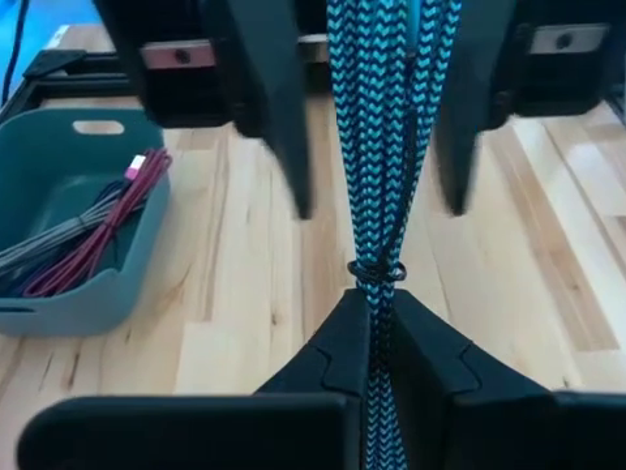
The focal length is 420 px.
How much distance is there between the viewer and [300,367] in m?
0.067

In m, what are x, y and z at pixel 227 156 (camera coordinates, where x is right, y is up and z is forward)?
(-0.094, 0.088, 0.477)

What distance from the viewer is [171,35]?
12.8 cm

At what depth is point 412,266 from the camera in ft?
1.237

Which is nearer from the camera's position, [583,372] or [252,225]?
[583,372]

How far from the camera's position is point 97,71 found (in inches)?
22.87

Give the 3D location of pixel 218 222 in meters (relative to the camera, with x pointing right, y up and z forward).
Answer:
(-0.091, 0.012, 0.418)

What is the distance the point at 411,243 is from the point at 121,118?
0.298m

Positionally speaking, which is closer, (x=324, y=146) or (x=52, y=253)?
(x=52, y=253)

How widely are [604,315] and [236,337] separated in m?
0.307

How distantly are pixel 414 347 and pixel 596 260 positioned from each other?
1.264 feet

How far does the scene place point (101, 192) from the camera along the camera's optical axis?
1.388 feet

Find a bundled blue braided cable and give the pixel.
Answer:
(373,144)

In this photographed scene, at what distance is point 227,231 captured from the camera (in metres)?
0.411

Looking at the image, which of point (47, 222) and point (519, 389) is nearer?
point (519, 389)

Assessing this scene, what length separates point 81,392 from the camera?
322mm

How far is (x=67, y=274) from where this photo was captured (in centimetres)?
35.9

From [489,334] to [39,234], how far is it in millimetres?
395
